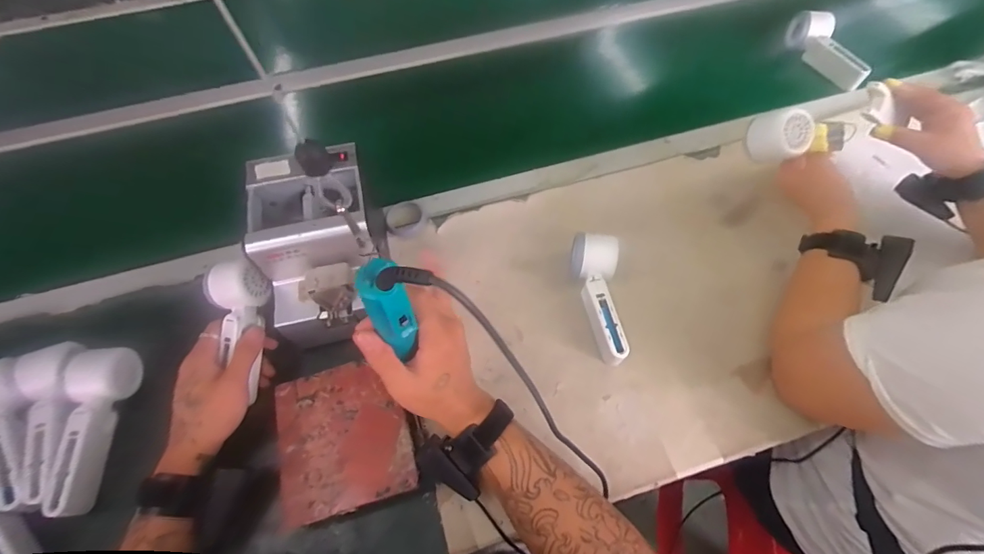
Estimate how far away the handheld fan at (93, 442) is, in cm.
45.6
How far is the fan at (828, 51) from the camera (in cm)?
73.4
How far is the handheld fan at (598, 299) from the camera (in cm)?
53.0
